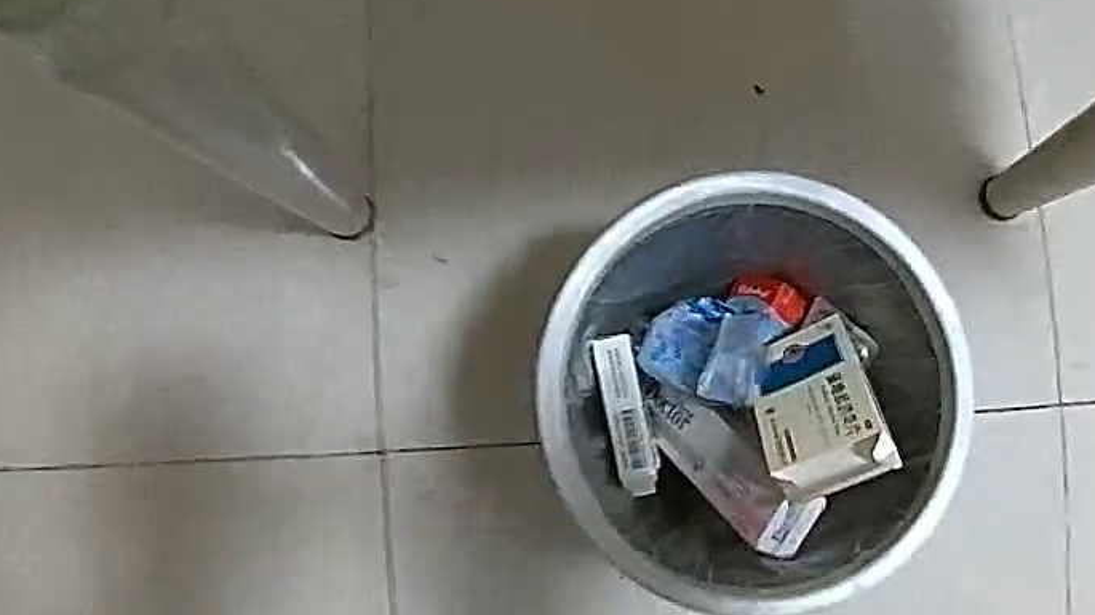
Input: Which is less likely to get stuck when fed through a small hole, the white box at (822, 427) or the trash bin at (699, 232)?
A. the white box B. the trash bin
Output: A
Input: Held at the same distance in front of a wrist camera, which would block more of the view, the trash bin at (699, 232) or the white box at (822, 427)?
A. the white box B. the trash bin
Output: B
